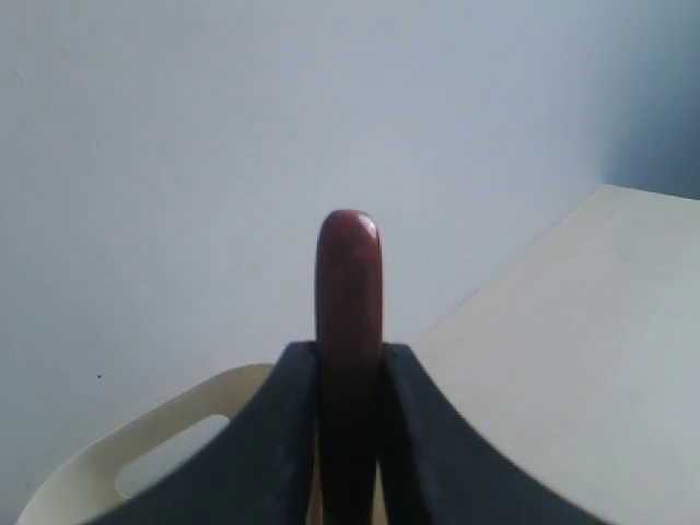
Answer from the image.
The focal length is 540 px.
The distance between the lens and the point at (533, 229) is 64.1 centimetres.
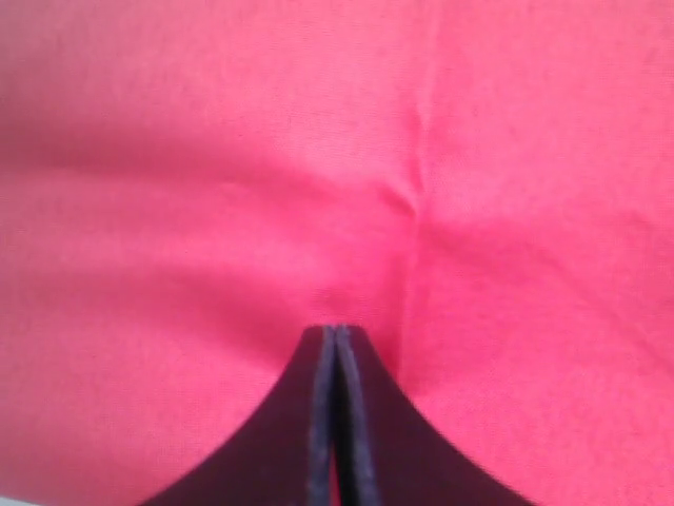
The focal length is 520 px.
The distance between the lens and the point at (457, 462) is 6.9 centimetres.
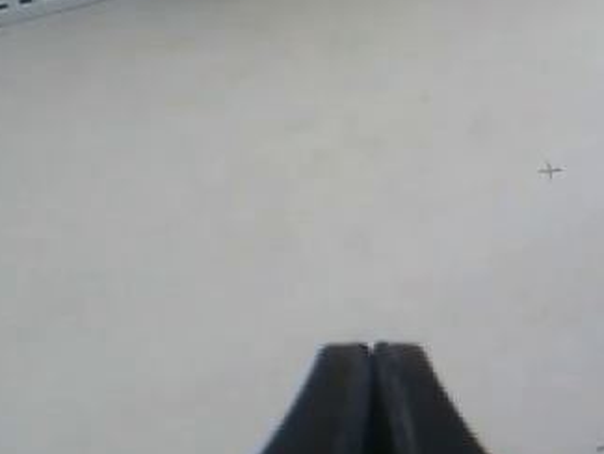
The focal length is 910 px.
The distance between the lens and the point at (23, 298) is 29.9 centimetres.
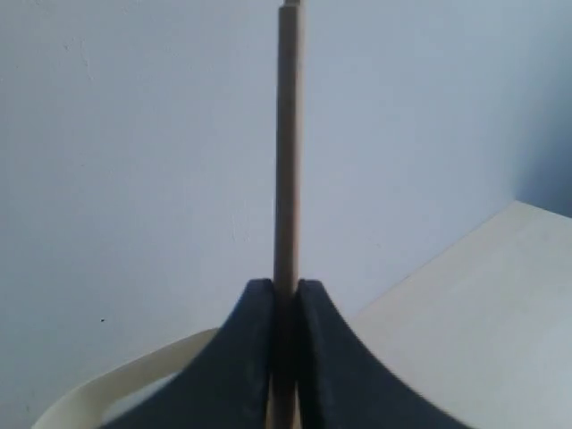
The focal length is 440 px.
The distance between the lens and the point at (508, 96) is 60.0 centimetres.
